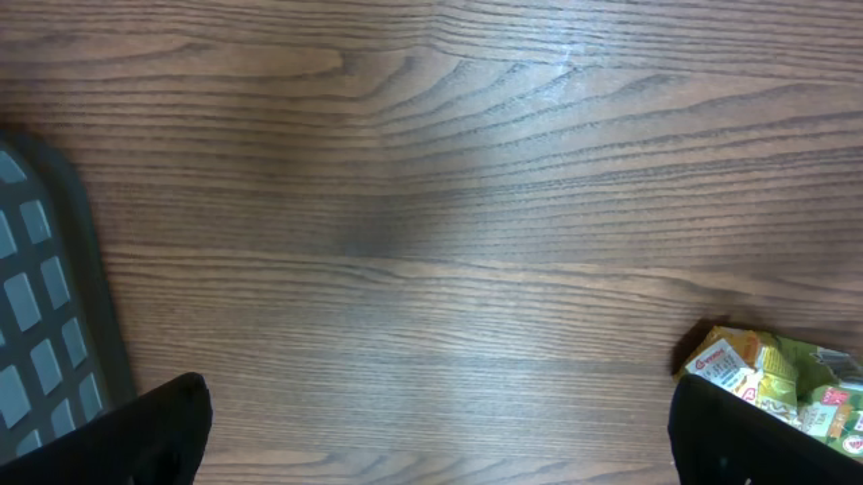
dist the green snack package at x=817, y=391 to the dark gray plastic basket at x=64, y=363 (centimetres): 44.7
